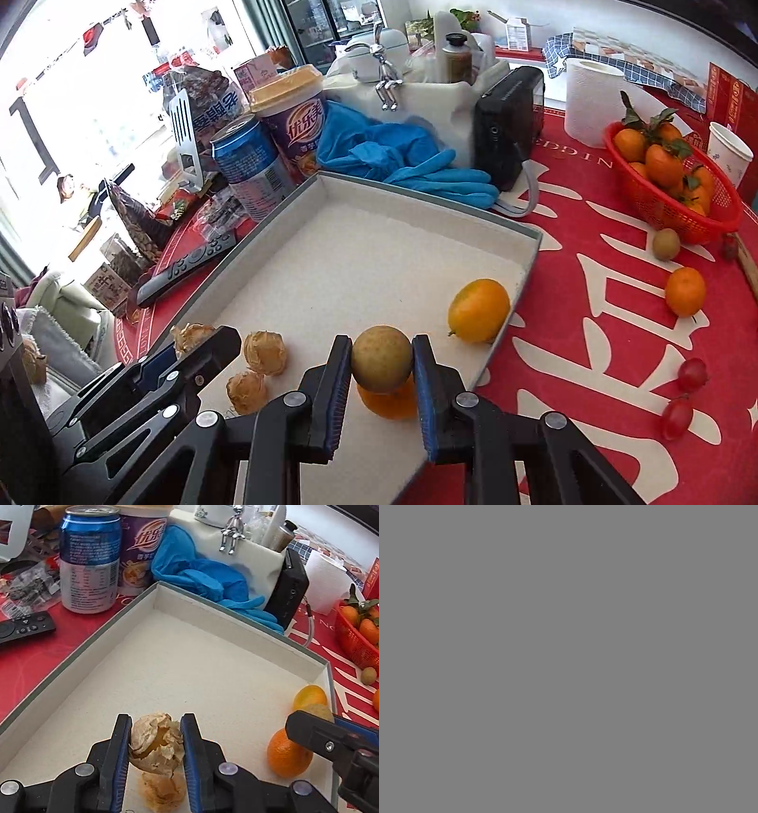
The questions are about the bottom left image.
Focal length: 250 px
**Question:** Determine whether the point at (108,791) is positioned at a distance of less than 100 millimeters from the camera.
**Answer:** yes

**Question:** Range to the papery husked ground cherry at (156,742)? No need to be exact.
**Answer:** The papery husked ground cherry at (156,742) sits about 10 centimeters away.

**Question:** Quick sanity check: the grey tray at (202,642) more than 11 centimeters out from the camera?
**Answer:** yes

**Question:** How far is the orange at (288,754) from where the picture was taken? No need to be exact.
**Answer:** 15 centimeters, roughly.

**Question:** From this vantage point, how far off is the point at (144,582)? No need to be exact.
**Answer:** 30 centimeters or so.

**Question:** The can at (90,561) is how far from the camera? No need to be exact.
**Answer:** It's roughly 21 centimeters from the lens.

